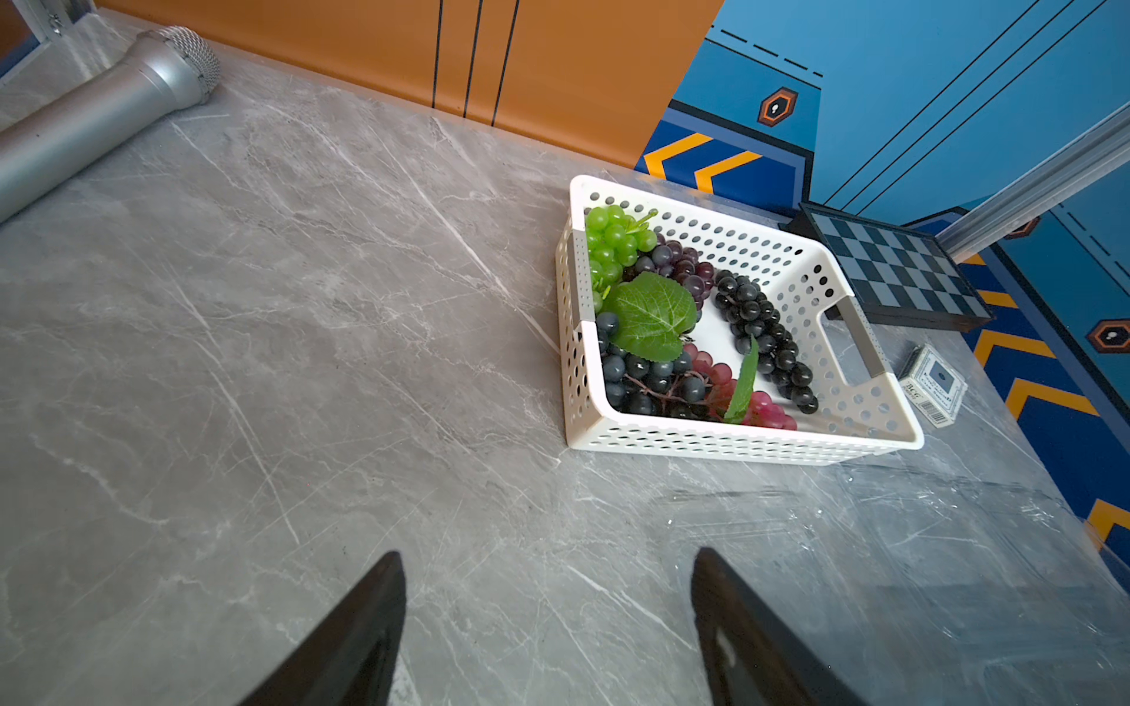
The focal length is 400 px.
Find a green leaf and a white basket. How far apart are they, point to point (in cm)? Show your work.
Green leaf: at (653, 305), depth: about 31.1 cm
White basket: at (865, 420), depth: about 35.4 cm
Gap in the image plane: about 22.1 cm
Depth gap = 35.4 - 31.1 = 4.3 cm
Straight-line distance = sqrt(gap in the image plane^2 + depth gap^2) = sqrt(22.1^2 + 4.3^2) = 22.5 cm
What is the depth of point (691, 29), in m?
0.430
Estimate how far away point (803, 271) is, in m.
0.435
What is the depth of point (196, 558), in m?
0.208
